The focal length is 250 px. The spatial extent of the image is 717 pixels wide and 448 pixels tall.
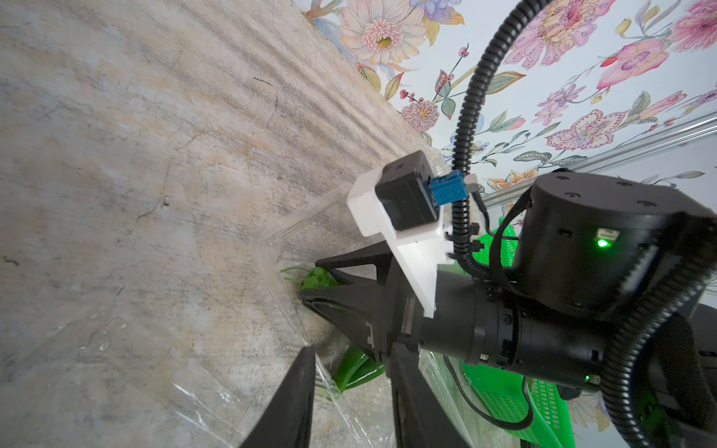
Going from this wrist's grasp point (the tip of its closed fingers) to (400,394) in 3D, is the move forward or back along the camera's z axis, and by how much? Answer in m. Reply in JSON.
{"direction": "back", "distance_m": 0.017}

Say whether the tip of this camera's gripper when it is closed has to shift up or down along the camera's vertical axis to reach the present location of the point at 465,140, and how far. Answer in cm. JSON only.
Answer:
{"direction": "up", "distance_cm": 8.8}

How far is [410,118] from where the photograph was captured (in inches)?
21.80

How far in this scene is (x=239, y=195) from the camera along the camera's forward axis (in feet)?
0.693

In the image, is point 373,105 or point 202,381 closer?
point 202,381

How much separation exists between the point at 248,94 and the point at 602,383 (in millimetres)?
331

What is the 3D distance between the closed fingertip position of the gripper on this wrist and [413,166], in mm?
86

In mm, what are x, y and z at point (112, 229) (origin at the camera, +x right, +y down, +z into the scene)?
(-141, 6, 146)

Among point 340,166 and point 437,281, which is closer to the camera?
point 437,281

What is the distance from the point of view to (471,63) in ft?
1.466

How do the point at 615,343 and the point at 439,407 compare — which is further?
the point at 615,343

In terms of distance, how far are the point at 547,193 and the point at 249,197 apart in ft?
0.683

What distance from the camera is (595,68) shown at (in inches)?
18.31

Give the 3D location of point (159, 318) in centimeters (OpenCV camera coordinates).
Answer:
(-11.7, 5.6, 15.0)

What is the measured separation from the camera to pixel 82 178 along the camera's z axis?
0.143 metres

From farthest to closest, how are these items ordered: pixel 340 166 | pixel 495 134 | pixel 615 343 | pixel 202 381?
1. pixel 495 134
2. pixel 340 166
3. pixel 202 381
4. pixel 615 343

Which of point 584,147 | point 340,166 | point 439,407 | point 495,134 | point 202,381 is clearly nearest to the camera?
point 439,407

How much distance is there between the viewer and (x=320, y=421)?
206 millimetres

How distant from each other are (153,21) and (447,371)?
0.502m

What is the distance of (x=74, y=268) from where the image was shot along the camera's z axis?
5.14 inches

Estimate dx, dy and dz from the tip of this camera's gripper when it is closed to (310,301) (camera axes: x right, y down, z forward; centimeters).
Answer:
(-3.5, 1.1, 10.4)

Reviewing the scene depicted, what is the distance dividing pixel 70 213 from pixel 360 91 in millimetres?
393

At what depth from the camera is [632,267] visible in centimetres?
11.0

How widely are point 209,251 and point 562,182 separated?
22.2cm

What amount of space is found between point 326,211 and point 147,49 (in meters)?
0.193

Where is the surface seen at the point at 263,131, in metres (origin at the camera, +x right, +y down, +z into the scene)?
(-0.092, -0.081, 0.250)

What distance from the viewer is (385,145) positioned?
17.42 inches
